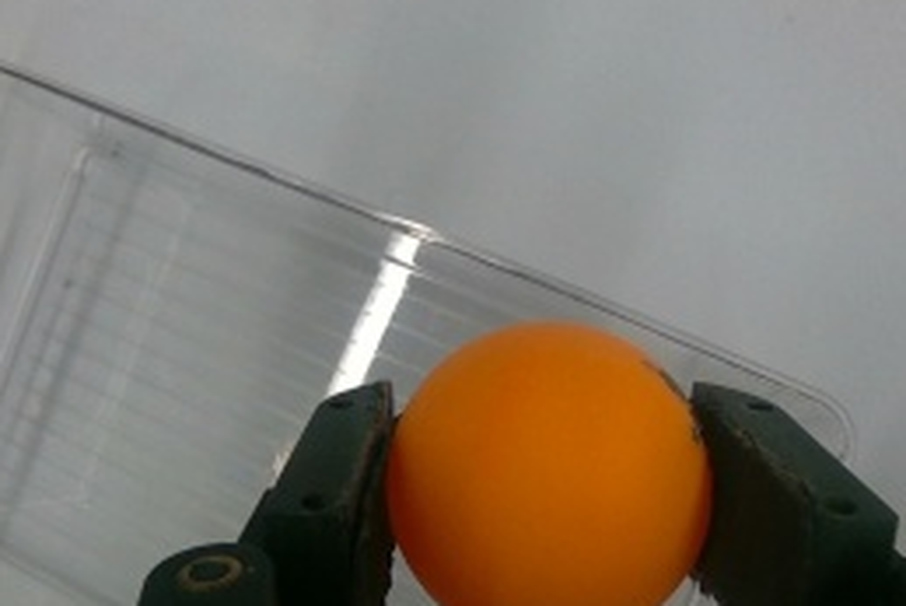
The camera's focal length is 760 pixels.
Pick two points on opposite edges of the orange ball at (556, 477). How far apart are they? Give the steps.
Actual size ≈ 3.5 cm
Endpoints: (436, 598), (661, 372)
Size in the image = √((661 − 436)² + (598 − 372)²) = 319 px
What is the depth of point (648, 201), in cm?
23.4
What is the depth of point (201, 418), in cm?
26.2
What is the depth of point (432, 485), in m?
0.081
